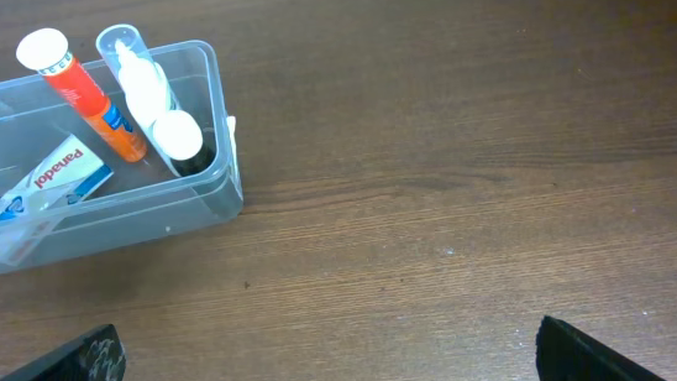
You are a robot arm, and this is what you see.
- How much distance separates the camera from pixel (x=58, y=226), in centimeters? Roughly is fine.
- 28 cm
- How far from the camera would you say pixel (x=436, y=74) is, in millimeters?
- 425 mm
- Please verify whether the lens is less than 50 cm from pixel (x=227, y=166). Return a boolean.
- True
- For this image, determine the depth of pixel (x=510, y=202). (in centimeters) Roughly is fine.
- 36 cm
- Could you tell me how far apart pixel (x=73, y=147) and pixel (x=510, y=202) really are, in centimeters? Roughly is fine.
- 40 cm
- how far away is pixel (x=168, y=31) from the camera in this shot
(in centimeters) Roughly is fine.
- 47 cm
